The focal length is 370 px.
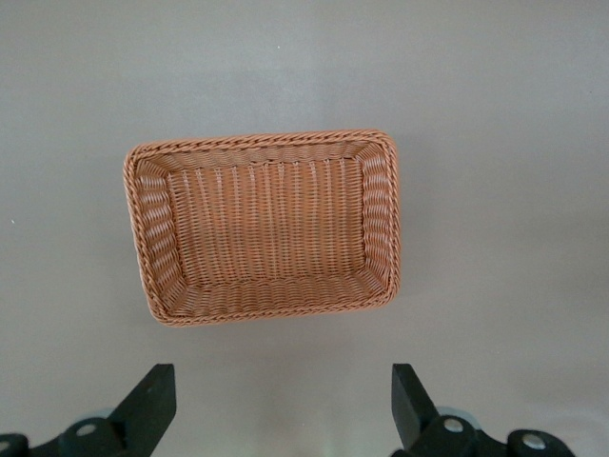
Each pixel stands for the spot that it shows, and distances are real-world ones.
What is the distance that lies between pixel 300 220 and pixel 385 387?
1.066 ft

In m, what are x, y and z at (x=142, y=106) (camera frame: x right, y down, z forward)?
(-0.223, -0.170, 0.494)

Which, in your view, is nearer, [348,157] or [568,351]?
[348,157]

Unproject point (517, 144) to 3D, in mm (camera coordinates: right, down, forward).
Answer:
(316, -133, 551)

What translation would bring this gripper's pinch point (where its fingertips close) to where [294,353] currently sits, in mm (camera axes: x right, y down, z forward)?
(-11, 132, 427)

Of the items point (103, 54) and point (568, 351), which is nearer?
point (103, 54)

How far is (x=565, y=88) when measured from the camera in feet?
1.771

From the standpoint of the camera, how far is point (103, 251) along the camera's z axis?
530 mm

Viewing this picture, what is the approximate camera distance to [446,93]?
0.526 metres

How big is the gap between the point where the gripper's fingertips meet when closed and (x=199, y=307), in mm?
378

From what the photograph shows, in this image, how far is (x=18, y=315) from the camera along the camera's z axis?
53.8cm

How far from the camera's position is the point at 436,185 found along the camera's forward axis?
553 mm

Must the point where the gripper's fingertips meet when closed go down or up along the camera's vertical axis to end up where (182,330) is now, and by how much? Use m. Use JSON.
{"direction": "down", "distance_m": 0.089}

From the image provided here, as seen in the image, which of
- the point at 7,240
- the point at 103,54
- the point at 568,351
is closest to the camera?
the point at 103,54

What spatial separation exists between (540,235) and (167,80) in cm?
60.4

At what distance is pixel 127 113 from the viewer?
19.44 inches

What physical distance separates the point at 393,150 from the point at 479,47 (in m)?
0.211

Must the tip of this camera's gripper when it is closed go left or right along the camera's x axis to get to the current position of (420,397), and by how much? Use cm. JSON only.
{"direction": "right", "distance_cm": 4.8}

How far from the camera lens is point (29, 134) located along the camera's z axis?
0.487 m

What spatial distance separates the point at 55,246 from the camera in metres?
0.521

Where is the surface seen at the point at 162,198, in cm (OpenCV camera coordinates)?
(-19.9, -4.7, 50.3)

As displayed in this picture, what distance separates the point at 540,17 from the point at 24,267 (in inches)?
32.02

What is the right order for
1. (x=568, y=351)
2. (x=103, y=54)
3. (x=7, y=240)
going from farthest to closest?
(x=568, y=351), (x=7, y=240), (x=103, y=54)

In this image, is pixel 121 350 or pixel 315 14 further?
pixel 121 350

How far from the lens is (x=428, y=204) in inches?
21.99

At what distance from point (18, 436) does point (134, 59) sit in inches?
19.52

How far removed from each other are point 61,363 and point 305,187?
46.0cm
